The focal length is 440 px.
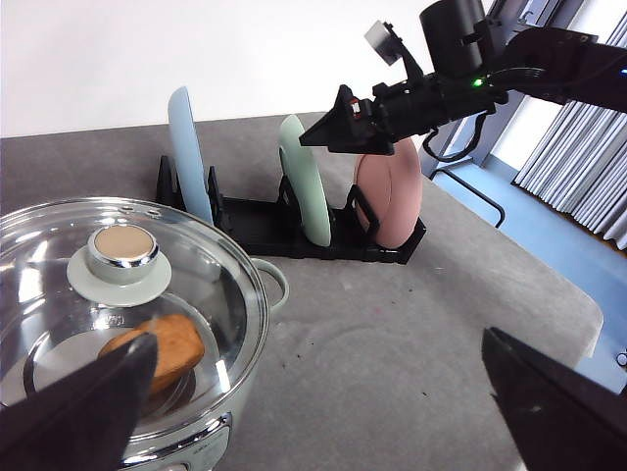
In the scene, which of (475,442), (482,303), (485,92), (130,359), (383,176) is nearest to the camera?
(130,359)

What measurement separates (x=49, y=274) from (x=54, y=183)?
0.293 m

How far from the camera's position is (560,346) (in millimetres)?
739

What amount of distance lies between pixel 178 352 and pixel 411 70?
14.41 inches

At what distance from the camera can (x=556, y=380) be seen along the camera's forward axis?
0.085m

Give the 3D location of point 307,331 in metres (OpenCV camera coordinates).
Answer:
(-0.025, 0.125, 0.577)

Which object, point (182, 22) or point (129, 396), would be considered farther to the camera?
point (182, 22)

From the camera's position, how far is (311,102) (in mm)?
1150

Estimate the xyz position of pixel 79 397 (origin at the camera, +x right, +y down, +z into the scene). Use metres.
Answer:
(-0.043, 0.028, 0.078)

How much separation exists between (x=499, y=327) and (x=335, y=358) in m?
0.313

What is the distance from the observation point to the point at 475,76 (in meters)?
0.438

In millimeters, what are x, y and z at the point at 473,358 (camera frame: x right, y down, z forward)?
(212, 178, 643)

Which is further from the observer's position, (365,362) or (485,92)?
(365,362)

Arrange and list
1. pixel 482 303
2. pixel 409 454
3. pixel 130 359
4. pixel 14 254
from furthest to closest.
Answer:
pixel 482 303, pixel 409 454, pixel 14 254, pixel 130 359

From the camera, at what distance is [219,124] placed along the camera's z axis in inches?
37.30

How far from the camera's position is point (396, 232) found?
682 millimetres

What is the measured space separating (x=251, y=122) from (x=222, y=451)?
786 millimetres

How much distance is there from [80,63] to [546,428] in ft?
2.588

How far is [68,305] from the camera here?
429mm

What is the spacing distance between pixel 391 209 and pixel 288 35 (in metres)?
0.514

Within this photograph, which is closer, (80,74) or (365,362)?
(365,362)

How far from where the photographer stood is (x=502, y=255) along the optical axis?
91.2cm

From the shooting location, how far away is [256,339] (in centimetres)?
38.0
